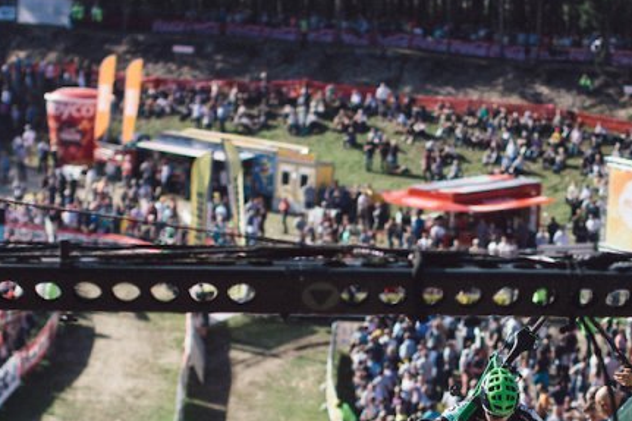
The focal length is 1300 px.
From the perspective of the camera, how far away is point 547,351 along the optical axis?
77.1 feet

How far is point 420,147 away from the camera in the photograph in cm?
4962

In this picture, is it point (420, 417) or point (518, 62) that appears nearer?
point (420, 417)

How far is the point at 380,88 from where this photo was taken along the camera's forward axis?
54.4 meters

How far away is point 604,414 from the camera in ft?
33.7

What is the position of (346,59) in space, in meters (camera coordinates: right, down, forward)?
(1.50, -7.20, 62.72)

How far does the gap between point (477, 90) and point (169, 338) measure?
95.7ft

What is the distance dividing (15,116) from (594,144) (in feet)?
80.5

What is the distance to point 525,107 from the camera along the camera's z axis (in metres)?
54.7

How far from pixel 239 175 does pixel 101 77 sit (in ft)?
34.9

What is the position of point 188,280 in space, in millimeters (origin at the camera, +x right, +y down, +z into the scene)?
(-721, 401, 7434)

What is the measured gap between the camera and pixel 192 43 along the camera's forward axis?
67.1 meters

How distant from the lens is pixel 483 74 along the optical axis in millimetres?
60179

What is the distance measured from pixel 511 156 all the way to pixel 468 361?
23.0 metres

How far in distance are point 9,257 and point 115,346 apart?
25235 mm

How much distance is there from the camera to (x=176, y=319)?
35772mm

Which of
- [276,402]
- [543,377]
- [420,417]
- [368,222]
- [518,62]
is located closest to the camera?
[420,417]

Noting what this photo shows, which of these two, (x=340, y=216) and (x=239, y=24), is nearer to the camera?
(x=340, y=216)

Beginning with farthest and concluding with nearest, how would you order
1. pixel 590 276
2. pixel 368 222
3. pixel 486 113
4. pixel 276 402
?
1. pixel 486 113
2. pixel 368 222
3. pixel 276 402
4. pixel 590 276

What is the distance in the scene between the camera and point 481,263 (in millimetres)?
7427

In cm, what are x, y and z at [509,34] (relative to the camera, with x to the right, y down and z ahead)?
(966, -876, 6491)

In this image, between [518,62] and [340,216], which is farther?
[518,62]

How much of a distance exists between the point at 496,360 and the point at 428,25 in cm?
6121
